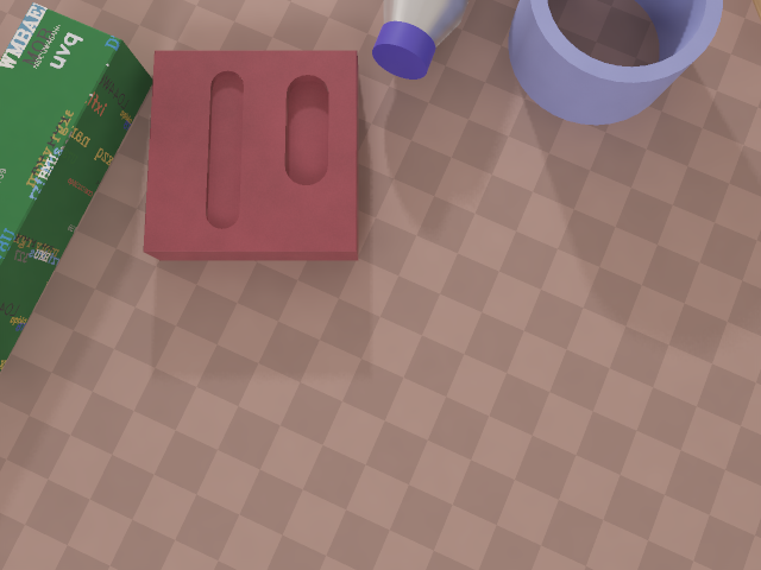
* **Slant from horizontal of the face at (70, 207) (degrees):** 90°
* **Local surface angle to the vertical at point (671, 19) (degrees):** 0°
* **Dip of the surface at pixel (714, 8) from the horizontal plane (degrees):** 0°
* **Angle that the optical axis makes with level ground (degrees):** 82°
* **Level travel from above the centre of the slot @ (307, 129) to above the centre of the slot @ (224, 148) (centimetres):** 4 cm
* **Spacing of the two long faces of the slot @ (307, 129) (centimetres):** 2 cm
